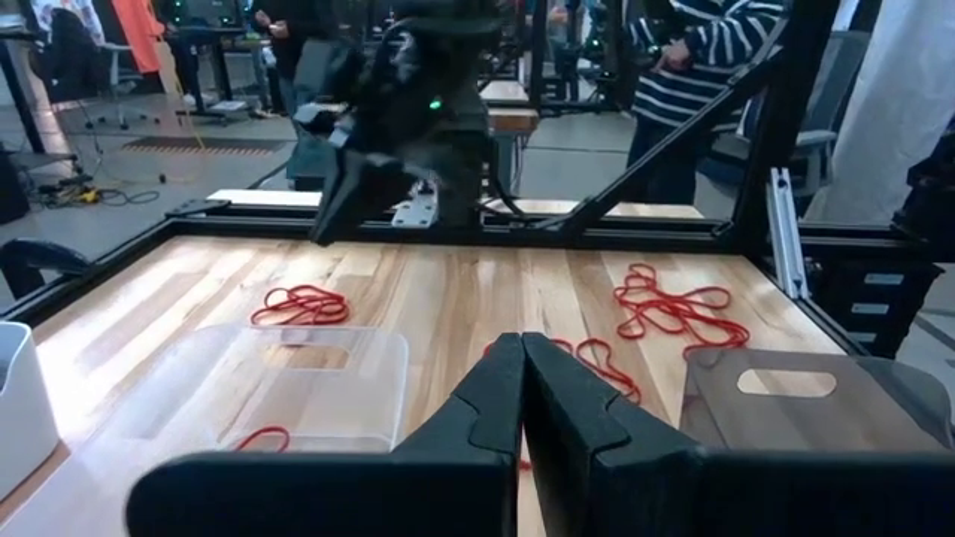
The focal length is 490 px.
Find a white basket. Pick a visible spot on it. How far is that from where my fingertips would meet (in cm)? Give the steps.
Where the fingertips would meet: at (525, 357), depth ~ 11.0 cm
White basket: at (27, 425), depth ~ 28.6 cm
Ahead = object depth - fingertip depth = 28.6 - 11.0 = 17.6 cm
Right of the fingertips ~ -28.1 cm
Down from the fingertips ~ 7.3 cm
Distance = sqrt(ahead**2 + right**2 + down**2) = sqrt(17.6**2 + (-28.1)**2 + 7.3**2) = 34.0 cm
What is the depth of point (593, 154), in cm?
387.5
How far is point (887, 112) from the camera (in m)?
2.155
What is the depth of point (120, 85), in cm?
455.0
